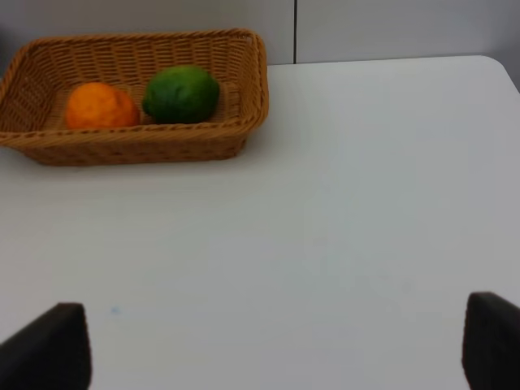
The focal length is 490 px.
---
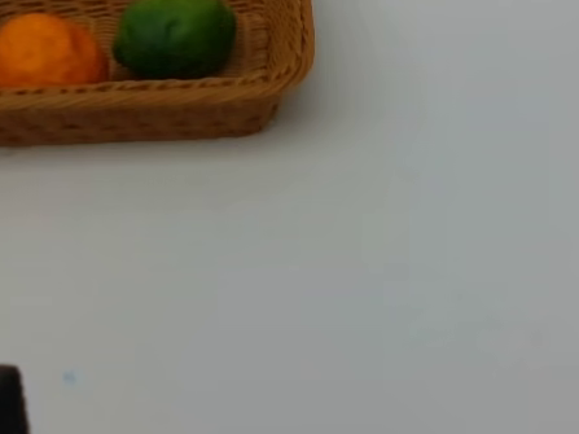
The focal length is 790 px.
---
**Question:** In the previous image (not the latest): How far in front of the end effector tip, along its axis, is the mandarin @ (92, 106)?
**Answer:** 40.7 cm

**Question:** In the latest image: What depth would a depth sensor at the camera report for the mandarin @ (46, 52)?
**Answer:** 50.6 cm

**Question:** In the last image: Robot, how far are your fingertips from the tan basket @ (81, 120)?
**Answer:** 43.4 cm

